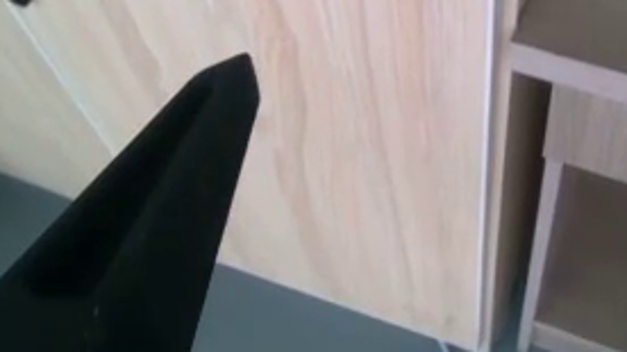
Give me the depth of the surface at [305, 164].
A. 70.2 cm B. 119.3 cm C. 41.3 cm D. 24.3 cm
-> A
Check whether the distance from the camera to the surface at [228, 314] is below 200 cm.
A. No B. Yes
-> B
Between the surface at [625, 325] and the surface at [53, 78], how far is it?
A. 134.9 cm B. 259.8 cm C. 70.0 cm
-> C
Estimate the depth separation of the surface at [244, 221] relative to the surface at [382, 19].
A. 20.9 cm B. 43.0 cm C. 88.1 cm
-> B
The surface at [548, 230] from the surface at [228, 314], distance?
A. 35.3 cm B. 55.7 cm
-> B
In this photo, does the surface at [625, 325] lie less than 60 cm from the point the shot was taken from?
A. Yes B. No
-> B
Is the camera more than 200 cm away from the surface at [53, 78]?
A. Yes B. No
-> B
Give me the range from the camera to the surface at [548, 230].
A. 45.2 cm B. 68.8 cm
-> B
